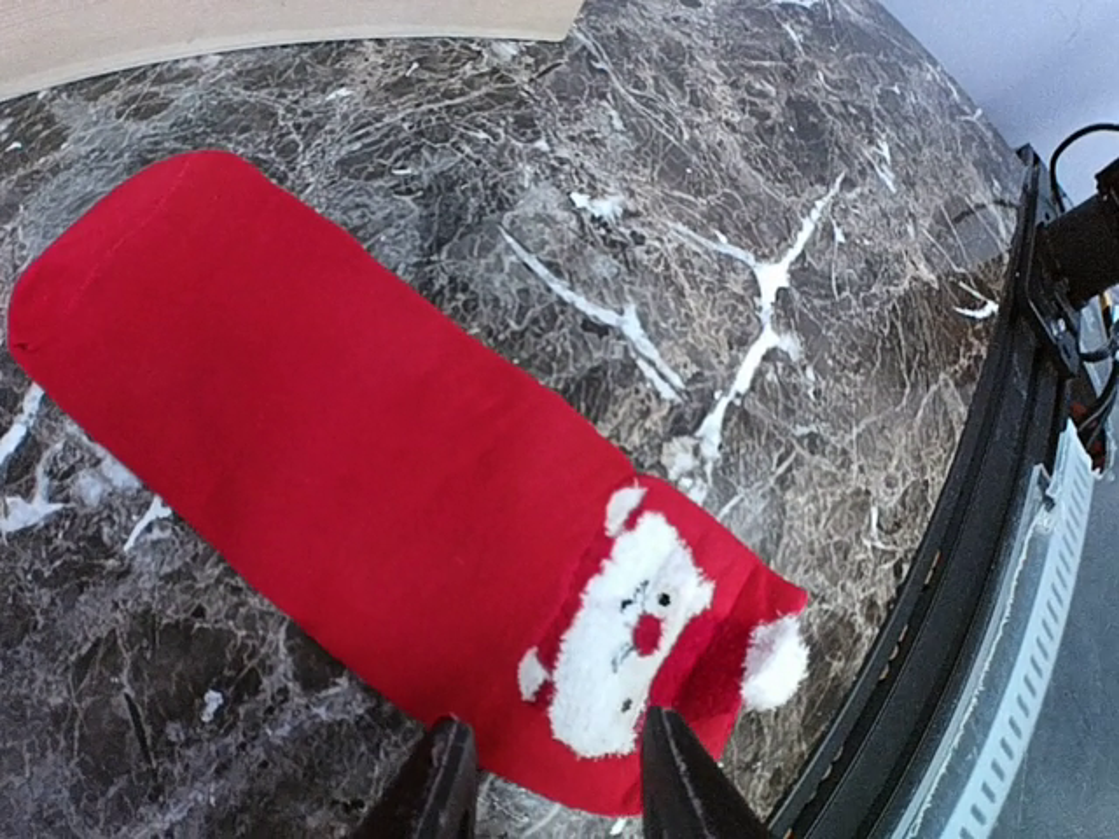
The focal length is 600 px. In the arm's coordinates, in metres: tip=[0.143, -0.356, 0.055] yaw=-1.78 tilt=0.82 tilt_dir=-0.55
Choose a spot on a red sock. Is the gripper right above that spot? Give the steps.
Red sock: at (390, 479)
Where the gripper would land: (498, 707)
Offset right in the image ≈ -0.025 m
Offset up in the image ≈ 0.051 m
Image right, in the arm's axes = (cos(yaw), sin(yaw)) = (cos(-1.78), sin(-1.78)) = (-0.208, -0.978)
Image up, in the arm's axes = (-sin(yaw), cos(yaw)) = (0.978, -0.208)
Move = offset right × image right + offset up × image up = -0.025 × (-0.208, -0.978) + 0.051 × (0.978, -0.208) = (0.055, 0.014) m
New position = tip + move = (0.143, -0.356) + (0.055, 0.014) = (0.198, -0.342) m
Distance to move = √(0.055² + 0.014²) = 0.057 m
Lined up (within 0.02 m)? 0.057 ≥ 0.02, so no
